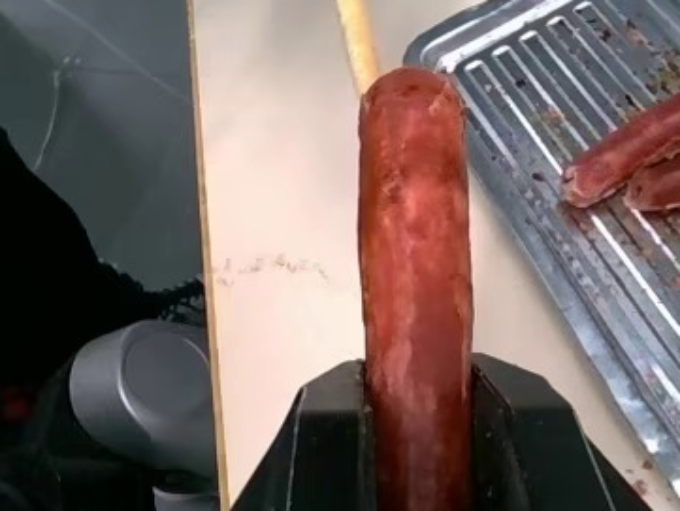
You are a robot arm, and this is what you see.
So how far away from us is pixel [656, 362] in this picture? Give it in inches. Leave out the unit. 8.4
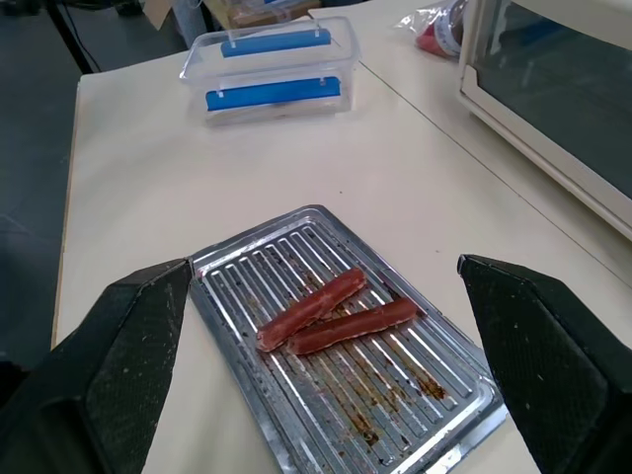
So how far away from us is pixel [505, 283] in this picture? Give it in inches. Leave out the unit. 3.2
